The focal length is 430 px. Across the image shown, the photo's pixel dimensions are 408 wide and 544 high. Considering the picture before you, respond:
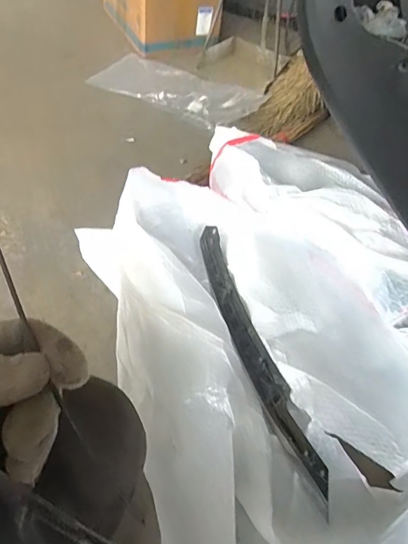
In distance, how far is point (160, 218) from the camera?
3.350 ft

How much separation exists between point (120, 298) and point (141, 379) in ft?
0.512

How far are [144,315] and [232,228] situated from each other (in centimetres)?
31.9

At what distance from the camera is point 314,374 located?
2.600 ft

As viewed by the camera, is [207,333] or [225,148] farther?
[225,148]

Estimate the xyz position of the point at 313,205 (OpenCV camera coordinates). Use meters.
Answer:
(0.244, -0.149, 0.958)

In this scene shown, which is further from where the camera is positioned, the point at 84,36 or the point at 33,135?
the point at 84,36

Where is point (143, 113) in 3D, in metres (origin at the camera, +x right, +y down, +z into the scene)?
(-0.198, -0.515, 1.392)

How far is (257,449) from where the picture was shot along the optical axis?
0.715 metres

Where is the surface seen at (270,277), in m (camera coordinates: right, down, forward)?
(0.145, 0.013, 0.925)

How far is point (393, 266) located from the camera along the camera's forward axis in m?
0.924

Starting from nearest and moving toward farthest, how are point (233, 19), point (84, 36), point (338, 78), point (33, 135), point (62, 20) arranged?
point (338, 78) < point (33, 135) < point (84, 36) < point (62, 20) < point (233, 19)

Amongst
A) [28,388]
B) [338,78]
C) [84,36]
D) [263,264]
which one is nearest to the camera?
[28,388]

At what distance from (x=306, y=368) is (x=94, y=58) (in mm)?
1389

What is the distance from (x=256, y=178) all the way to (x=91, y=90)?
2.674 feet

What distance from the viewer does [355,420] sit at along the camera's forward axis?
0.739 metres

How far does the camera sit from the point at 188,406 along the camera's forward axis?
2.395ft

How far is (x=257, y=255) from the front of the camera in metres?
0.952

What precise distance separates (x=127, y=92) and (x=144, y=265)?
890 millimetres

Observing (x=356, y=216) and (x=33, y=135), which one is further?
(x=33, y=135)

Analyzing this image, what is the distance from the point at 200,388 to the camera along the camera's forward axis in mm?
748

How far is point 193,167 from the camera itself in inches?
49.65

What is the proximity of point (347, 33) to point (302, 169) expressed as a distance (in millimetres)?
509
